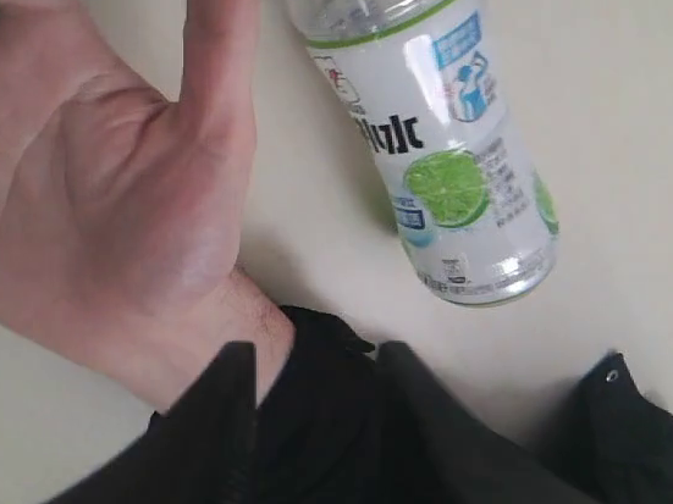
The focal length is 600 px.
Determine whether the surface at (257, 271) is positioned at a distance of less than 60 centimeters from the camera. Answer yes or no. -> yes
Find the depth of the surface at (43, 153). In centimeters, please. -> 16.2 centimeters
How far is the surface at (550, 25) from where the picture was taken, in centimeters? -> 31.0 centimeters
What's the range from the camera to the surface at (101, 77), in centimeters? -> 16.1 centimeters
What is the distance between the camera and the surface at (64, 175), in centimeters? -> 16.5 centimeters
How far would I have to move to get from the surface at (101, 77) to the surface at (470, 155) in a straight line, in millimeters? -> 136 millimeters
